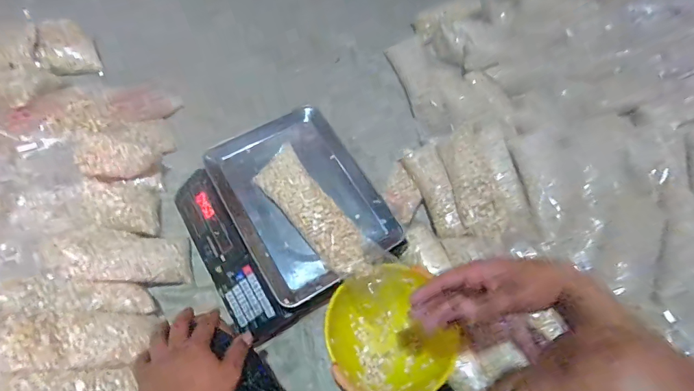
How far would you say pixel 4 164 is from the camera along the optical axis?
69.5cm

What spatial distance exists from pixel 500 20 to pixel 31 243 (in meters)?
1.13

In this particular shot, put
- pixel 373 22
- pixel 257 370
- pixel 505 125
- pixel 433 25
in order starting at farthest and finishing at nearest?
pixel 373 22 → pixel 433 25 → pixel 505 125 → pixel 257 370

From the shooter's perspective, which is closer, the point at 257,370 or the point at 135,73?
the point at 257,370

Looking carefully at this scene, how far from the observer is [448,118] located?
0.86m

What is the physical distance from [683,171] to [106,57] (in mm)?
1501

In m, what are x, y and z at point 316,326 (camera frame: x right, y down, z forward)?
(-0.054, 0.231, 0.688)

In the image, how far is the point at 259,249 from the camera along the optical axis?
64.8 centimetres

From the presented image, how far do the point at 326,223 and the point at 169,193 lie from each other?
369mm

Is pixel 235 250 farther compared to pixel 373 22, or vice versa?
pixel 373 22

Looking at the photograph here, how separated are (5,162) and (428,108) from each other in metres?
0.83

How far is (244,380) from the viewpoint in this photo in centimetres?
48.6

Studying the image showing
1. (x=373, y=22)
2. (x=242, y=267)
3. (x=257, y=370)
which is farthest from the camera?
(x=373, y=22)

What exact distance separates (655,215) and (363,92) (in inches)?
26.16

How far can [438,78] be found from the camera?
2.939 ft

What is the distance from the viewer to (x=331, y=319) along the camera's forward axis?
0.62 m

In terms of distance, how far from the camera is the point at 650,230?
685 millimetres

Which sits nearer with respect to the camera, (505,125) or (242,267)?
(242,267)

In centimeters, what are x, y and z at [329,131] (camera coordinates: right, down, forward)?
(-3.3, -12.0, 73.6)

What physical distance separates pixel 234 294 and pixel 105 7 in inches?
40.28

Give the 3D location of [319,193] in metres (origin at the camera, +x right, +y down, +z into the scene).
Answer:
(-0.046, -0.004, 0.647)

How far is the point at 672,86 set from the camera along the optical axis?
42.42 inches

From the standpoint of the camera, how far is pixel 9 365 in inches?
20.03
